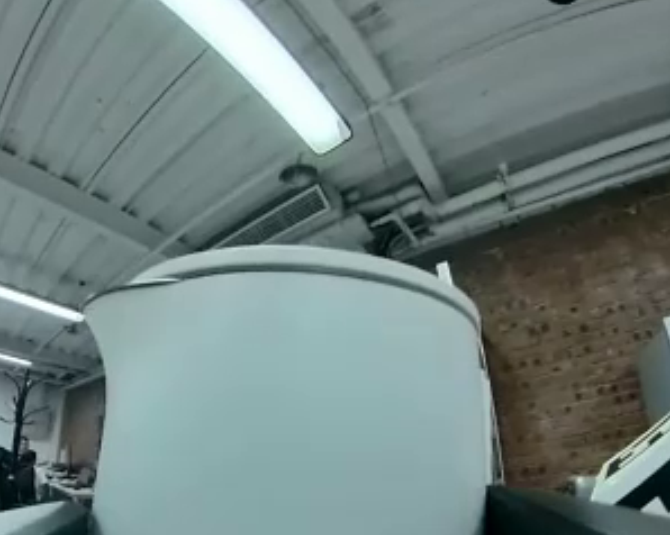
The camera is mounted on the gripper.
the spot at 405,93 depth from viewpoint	159.6 cm
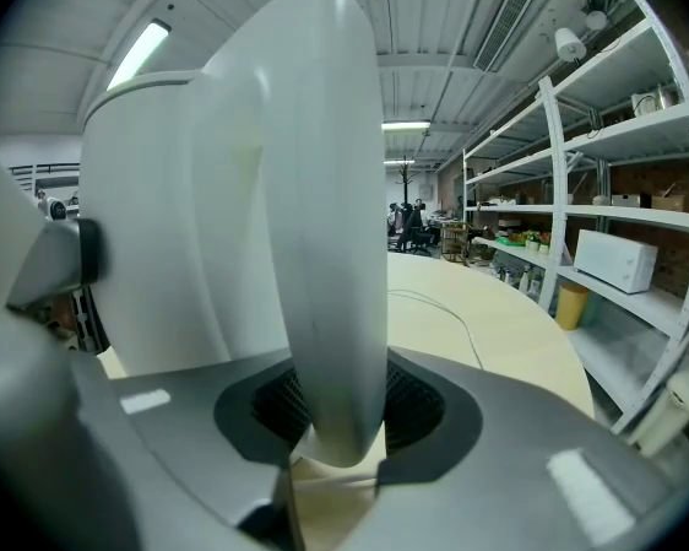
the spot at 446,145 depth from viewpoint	369.9 cm
